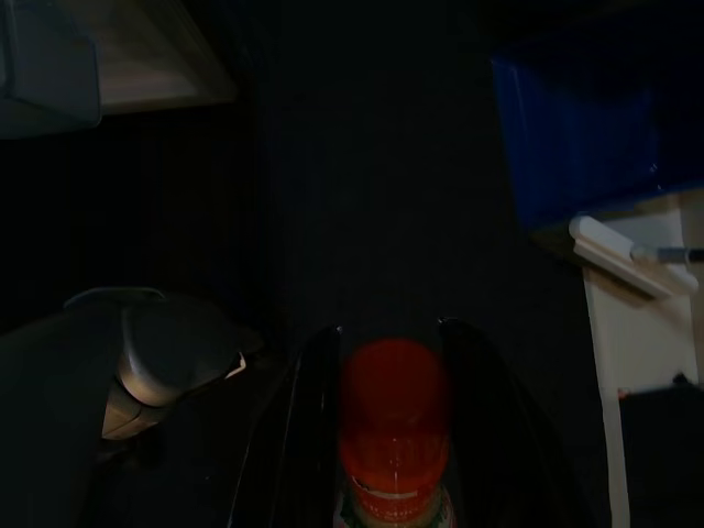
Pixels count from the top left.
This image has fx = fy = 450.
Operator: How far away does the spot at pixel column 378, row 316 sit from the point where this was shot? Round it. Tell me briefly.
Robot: Close to 0.62 m.
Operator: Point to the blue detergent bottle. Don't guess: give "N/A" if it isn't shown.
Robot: N/A
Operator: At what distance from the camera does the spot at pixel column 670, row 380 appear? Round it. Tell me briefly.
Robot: Maybe 0.54 m.
